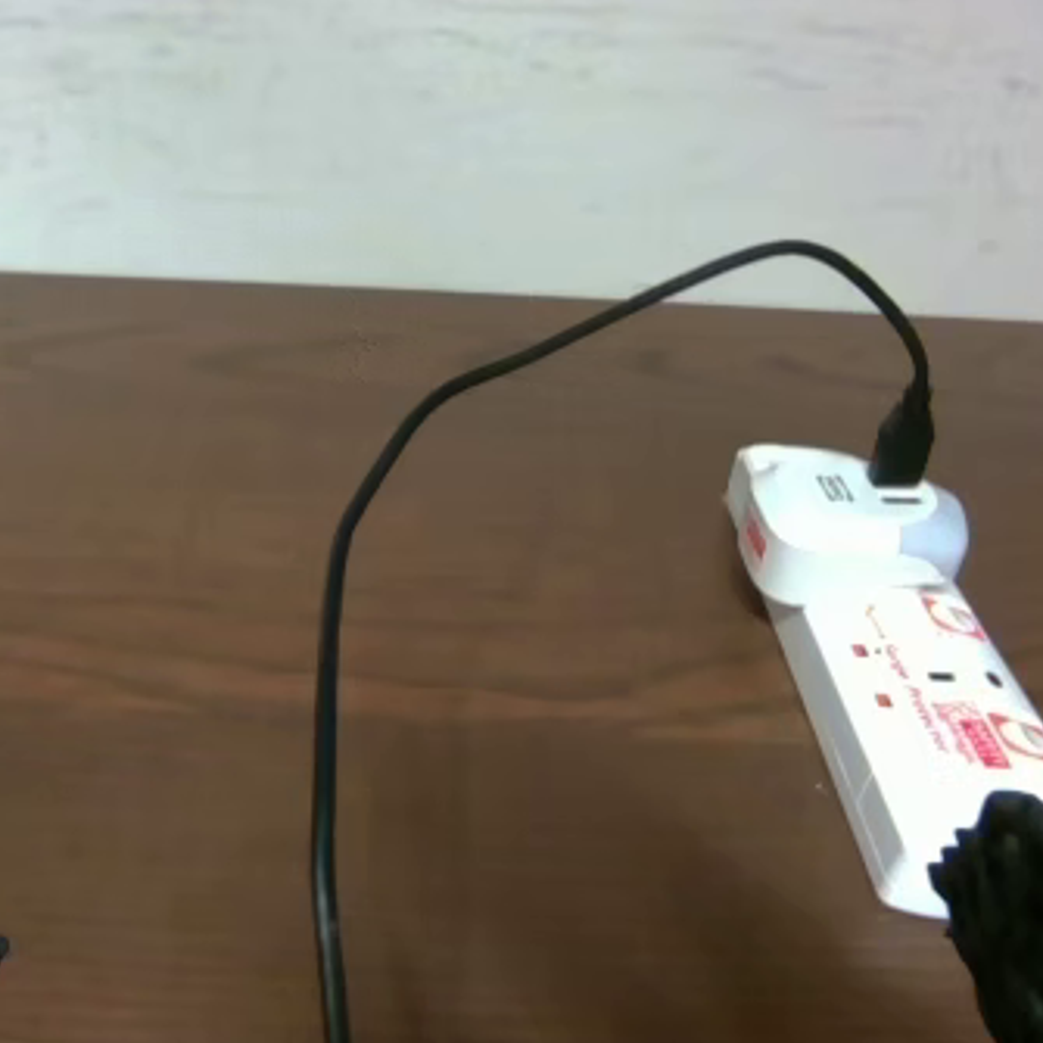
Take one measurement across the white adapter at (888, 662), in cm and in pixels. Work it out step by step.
Real size ~ 6.2 cm
Endpoints: (804, 701), (980, 621)
Apparent size = sqrt((980 - 804)**2 + (701 - 621)**2) = 193 px
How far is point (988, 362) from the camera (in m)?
0.545
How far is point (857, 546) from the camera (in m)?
0.325
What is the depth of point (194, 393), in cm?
49.1
